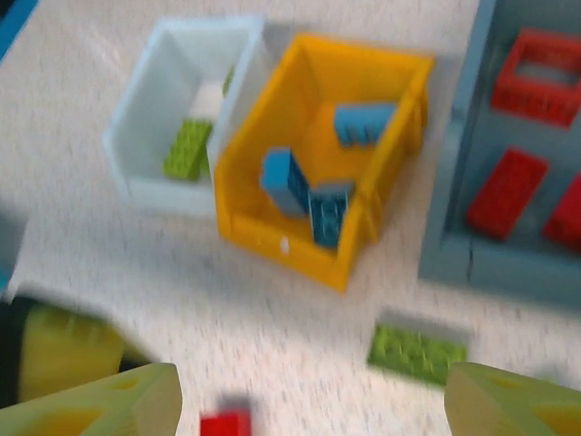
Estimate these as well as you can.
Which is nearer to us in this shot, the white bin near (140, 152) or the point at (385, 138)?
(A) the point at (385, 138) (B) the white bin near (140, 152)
(A)
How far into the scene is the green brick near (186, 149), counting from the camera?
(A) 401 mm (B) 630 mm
(A)
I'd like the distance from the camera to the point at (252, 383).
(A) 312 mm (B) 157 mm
(A)
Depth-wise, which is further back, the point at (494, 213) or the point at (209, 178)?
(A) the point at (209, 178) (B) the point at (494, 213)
(A)
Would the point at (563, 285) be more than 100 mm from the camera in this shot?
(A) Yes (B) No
(A)
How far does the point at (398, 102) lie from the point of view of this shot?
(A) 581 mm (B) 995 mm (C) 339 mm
(C)
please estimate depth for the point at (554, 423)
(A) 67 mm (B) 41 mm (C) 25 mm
(A)
